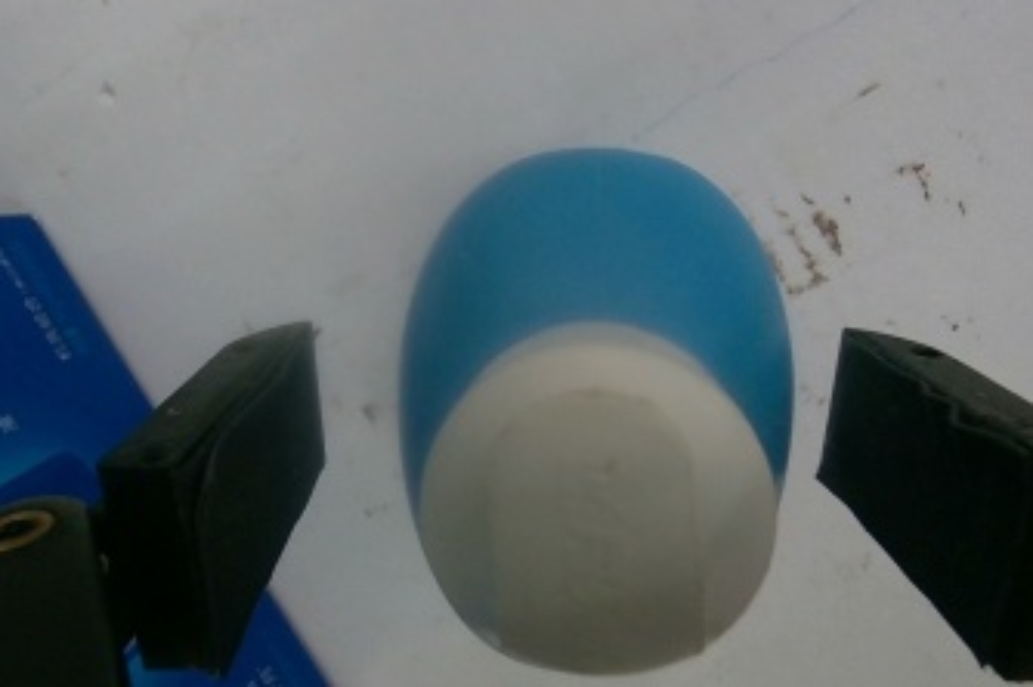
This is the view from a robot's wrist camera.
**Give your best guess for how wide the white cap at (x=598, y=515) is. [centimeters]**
3.1 centimeters

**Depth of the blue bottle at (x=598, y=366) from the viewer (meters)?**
0.058 meters

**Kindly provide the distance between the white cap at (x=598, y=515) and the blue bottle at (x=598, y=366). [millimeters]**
13 millimeters

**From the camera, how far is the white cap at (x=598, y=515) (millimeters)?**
57 millimeters

